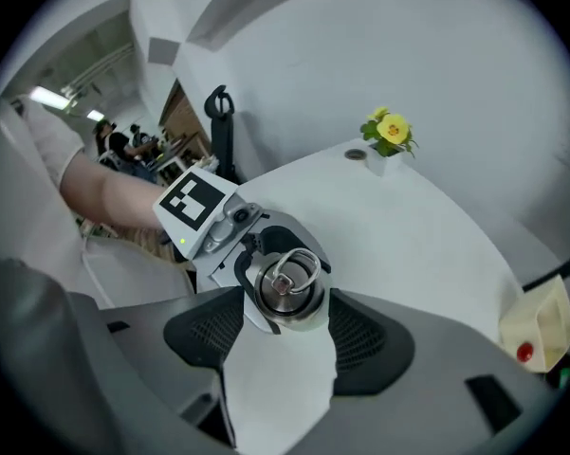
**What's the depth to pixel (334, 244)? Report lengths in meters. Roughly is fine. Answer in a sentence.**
The camera is separated from pixel (334, 244) by 0.25 m.

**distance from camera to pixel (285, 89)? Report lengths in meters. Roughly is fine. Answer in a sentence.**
From where the picture was taken, pixel (285, 89) is about 0.53 m away.

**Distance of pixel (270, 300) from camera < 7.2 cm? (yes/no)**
No.

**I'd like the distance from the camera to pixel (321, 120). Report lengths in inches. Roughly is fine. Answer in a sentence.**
Pixel (321, 120) lies at roughly 22 in from the camera.

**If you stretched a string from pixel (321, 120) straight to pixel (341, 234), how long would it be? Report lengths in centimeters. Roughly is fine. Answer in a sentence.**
From pixel (321, 120) to pixel (341, 234) it is 61 cm.

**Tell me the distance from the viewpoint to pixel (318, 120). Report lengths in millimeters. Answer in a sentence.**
Seen from the camera, pixel (318, 120) lies at a depth of 577 mm.

